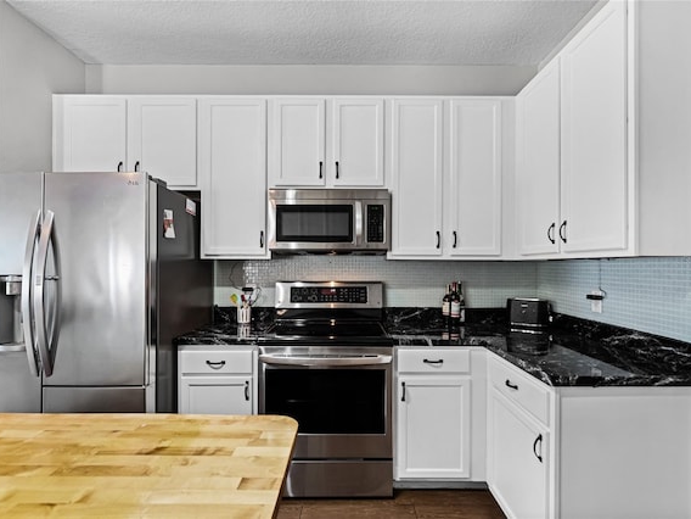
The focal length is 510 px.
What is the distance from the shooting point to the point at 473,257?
310 centimetres

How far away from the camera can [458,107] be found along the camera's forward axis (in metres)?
3.06

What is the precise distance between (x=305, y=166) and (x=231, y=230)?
599mm

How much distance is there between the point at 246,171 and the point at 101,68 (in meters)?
1.36

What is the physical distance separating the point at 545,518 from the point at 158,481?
5.06ft

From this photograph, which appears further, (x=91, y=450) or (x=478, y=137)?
(x=478, y=137)

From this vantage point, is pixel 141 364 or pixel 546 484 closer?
pixel 546 484

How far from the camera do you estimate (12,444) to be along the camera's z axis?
42.6 inches

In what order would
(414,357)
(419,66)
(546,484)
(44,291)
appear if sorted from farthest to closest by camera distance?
(419,66) → (414,357) → (44,291) → (546,484)

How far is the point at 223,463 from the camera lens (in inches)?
39.7

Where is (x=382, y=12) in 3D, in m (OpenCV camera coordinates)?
(0.20, -1.32, 2.71)

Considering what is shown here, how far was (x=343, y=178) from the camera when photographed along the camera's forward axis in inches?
121

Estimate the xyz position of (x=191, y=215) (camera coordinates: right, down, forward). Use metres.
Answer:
(-0.90, -0.26, 2.94)

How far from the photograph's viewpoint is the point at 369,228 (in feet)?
9.99

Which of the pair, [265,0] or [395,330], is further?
[395,330]

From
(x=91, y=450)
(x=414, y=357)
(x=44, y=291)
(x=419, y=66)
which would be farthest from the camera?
(x=419, y=66)

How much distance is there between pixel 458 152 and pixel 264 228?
1.26m

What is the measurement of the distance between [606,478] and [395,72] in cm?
266

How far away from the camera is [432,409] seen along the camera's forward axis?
9.06 ft

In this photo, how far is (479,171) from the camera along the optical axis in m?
3.07

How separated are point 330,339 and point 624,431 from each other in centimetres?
144

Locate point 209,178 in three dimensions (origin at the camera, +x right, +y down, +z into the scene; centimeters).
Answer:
(-82, -49, 305)

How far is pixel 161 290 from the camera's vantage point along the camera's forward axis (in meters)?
2.47
